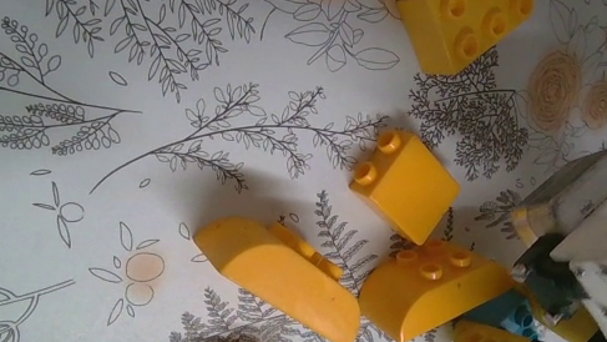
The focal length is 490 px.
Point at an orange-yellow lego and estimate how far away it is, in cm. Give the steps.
Position in the image: (404, 182)
Endpoints: (379, 213), (433, 155)
Apparent size = √((433 - 379)² + (213 - 155)²) = 79 px
Physical size ≈ 3.3 cm
Distance = focal length · physical size / apparent size = 490 · 3.3 / 79 = 20.5 cm
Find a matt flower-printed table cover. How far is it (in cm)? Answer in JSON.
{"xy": [141, 76], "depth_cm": 15.1}
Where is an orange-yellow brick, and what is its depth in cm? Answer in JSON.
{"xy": [458, 16], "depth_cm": 17.6}
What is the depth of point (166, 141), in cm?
16.0
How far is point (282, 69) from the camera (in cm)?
17.3
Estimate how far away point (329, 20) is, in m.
0.177
